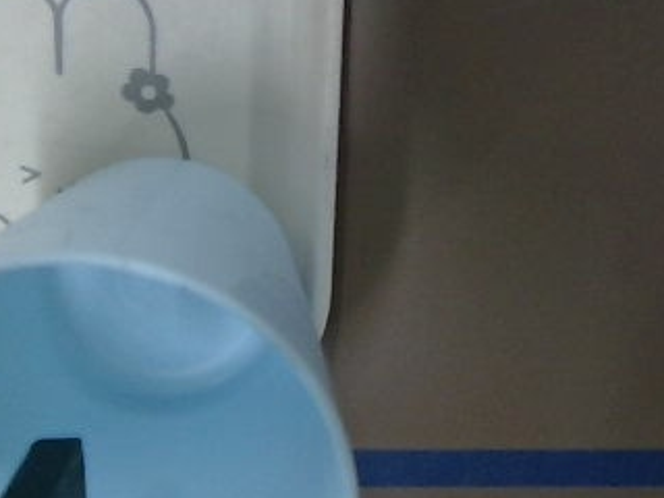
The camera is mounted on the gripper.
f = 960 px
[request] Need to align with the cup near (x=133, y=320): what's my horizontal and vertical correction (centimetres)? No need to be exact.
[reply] 5 to the left / 0 up
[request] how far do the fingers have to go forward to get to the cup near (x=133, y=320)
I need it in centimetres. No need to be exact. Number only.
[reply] 6
